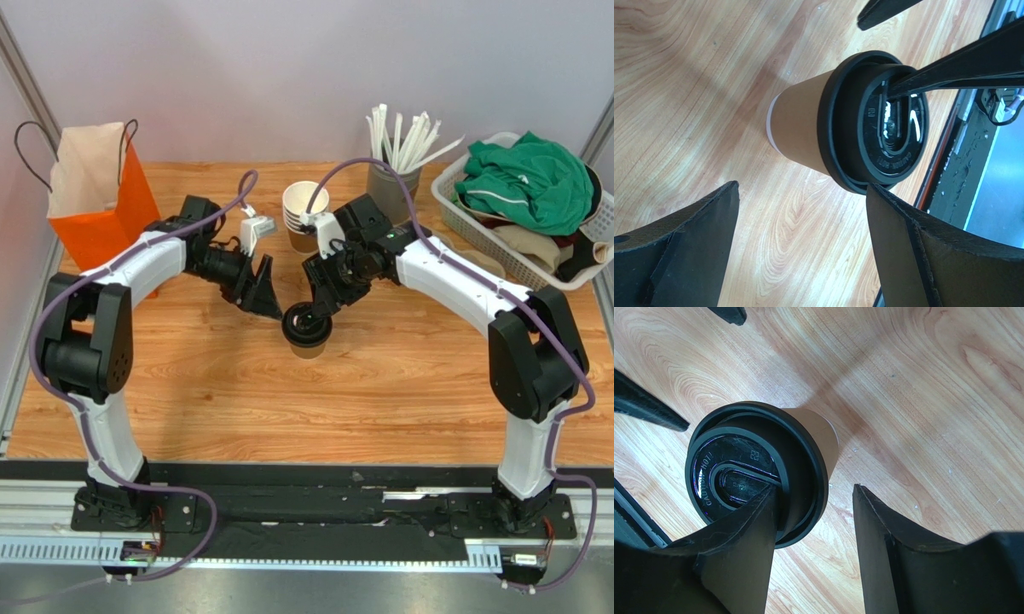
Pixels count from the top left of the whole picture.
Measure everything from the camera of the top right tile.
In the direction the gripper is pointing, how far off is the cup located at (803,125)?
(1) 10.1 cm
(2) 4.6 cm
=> (2) 4.6 cm
